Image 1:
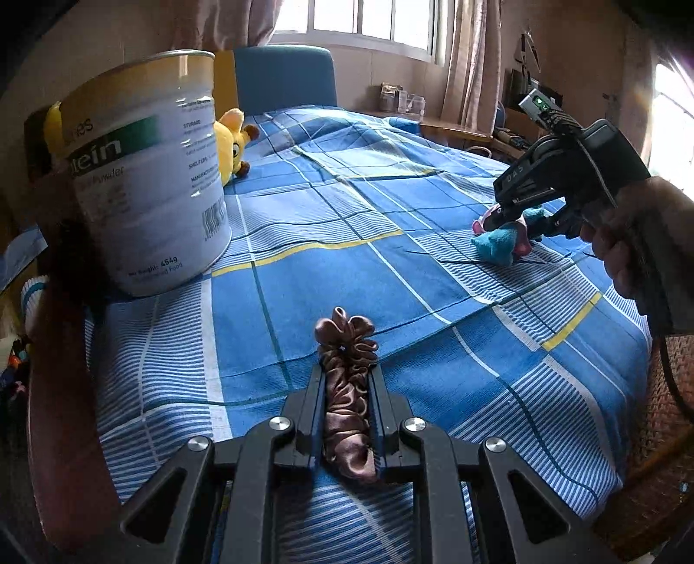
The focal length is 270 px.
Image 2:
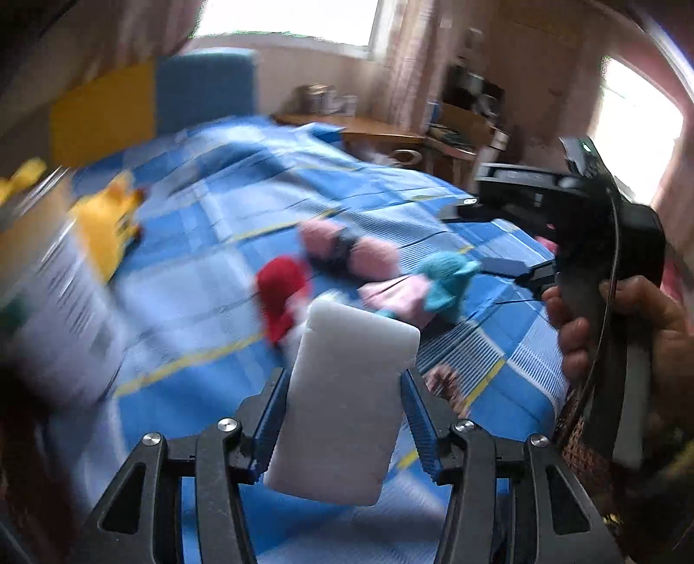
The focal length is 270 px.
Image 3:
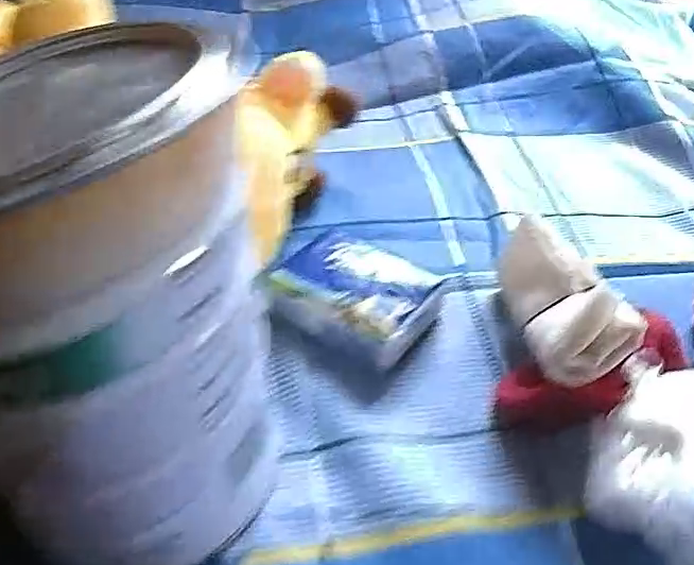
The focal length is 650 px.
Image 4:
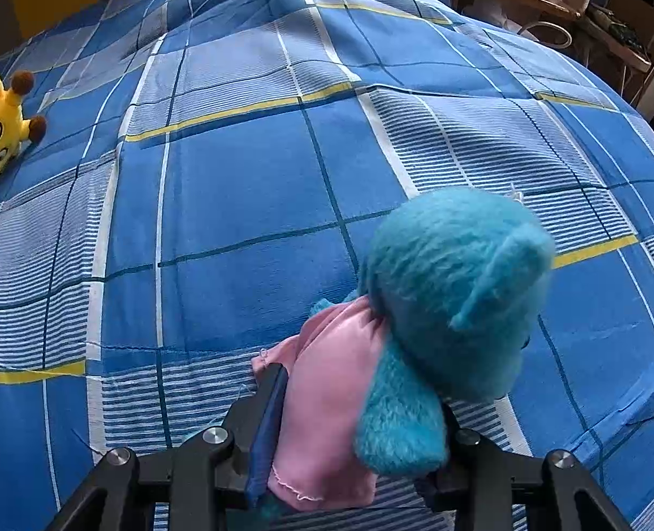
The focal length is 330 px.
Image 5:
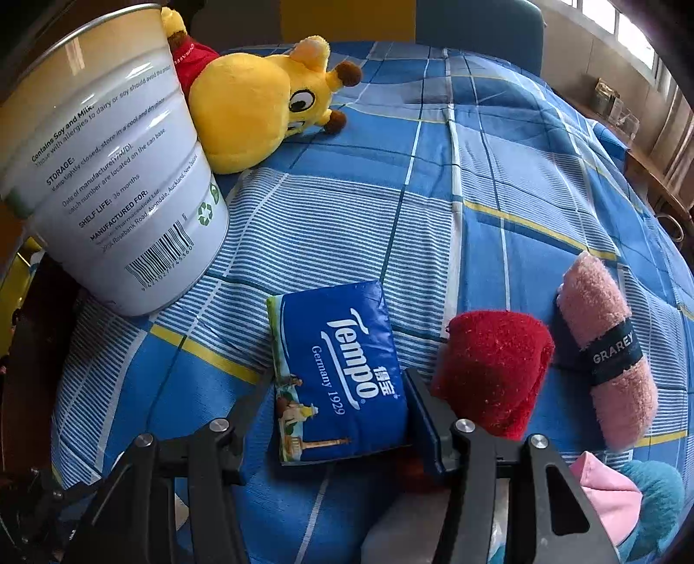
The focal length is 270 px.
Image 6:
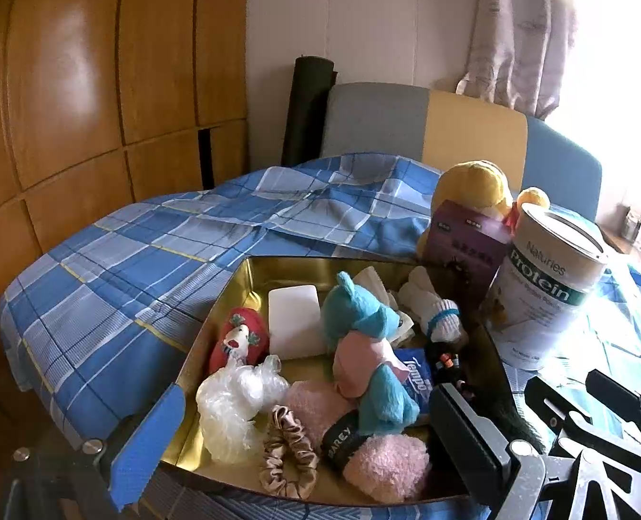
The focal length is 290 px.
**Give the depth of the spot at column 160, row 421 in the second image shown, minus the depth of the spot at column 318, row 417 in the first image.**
67 mm

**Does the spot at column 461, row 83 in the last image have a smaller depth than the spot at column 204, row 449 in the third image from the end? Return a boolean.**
false

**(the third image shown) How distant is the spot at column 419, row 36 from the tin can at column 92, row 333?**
485 mm

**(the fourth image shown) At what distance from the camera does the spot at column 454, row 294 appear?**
70 mm

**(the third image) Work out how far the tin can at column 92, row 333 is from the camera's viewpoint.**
154 mm

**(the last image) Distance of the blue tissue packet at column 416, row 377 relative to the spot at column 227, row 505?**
187 mm

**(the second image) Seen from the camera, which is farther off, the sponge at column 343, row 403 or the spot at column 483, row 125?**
the spot at column 483, row 125

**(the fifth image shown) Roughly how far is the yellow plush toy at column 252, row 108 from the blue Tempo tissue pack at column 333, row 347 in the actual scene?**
160 mm

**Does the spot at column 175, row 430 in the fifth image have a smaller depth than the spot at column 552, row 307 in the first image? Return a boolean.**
true

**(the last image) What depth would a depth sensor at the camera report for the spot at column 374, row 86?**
949 mm

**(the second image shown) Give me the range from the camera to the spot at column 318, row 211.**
384 mm

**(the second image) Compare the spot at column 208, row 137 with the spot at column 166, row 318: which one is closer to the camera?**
the spot at column 166, row 318

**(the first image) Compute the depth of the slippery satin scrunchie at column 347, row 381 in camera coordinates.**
113 mm

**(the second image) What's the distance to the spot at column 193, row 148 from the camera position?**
458 mm

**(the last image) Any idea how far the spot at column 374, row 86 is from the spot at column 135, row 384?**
1126 mm

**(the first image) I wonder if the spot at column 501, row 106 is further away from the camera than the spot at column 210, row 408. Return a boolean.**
true

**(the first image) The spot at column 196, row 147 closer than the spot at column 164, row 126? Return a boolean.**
false

